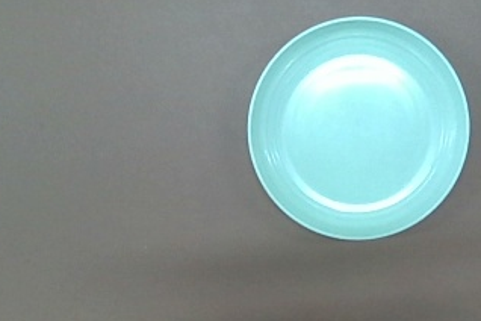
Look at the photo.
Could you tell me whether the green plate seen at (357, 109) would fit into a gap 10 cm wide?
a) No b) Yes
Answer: a
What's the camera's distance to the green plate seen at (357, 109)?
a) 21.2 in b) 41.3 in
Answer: a
